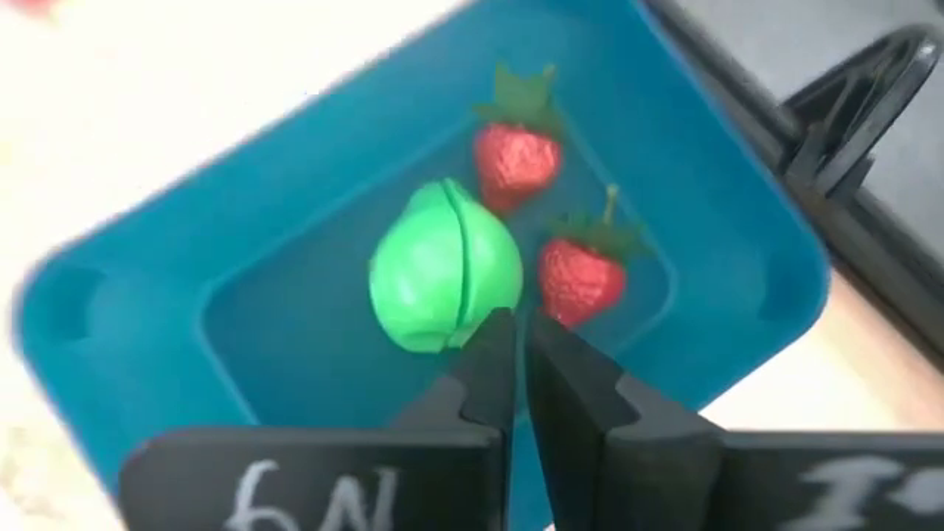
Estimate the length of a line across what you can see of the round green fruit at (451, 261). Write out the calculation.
Physical span ≈ 5.1 cm
Opposite edges: (384, 330), (496, 217)
Apparent span = √((496 − 384)² + (330 − 217)²) = 159 px
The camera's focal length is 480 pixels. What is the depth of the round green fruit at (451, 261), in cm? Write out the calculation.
Depth = focal length × physical span / apparent span = 480 × 5.1 / 159 = 15.4 cm
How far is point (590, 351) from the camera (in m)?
0.083
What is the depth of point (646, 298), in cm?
18.9
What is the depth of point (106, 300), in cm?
13.9
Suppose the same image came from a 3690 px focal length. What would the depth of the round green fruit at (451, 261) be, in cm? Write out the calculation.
Depth = focal length × physical span / apparent span = 3690 × 5.1 / 159 = 118.4 cm
